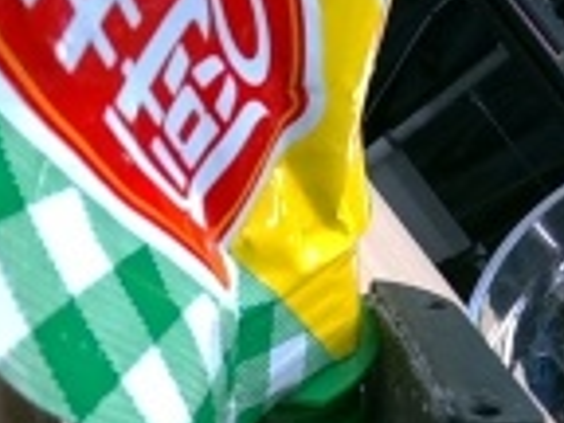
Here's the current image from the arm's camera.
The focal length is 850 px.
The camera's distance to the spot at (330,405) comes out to 0.090 meters.
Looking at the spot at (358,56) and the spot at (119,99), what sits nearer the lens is the spot at (119,99).
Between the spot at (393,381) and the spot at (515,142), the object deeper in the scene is the spot at (515,142).
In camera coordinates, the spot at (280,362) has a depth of 0.104 meters.
